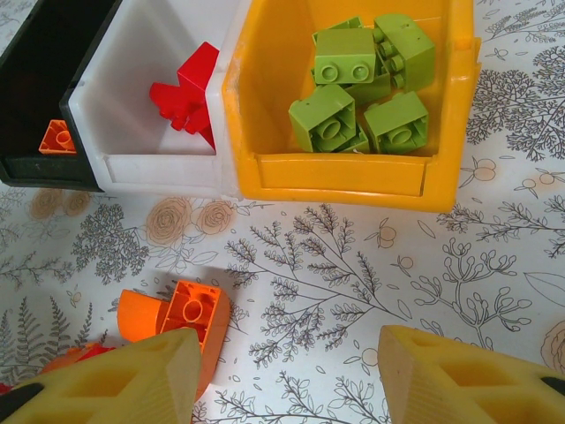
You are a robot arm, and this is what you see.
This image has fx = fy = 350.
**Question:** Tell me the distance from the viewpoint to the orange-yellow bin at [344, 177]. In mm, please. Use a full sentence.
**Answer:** In this image, the depth of the orange-yellow bin at [344, 177] is roughly 183mm.

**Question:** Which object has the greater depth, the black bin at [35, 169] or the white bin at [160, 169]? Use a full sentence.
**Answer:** Comparing the black bin at [35, 169] with the white bin at [160, 169], the object at greater depth is the black bin.

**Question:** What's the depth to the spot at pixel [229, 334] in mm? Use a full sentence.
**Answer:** From where the picture was taken, the spot at pixel [229, 334] is about 211mm away.

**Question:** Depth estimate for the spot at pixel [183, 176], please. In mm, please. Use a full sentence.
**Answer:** From where the picture was taken, the spot at pixel [183, 176] is about 224mm away.

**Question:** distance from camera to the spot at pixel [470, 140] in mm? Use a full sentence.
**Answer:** The depth of the spot at pixel [470, 140] is 212mm.

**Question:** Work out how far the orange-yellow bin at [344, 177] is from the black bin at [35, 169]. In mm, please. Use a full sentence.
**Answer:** The real-world distance between the orange-yellow bin at [344, 177] and the black bin at [35, 169] is approximately 258mm.

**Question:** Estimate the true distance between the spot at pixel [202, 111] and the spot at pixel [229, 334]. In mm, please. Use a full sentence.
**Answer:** The spot at pixel [202, 111] and the spot at pixel [229, 334] sit about 161mm from each other.

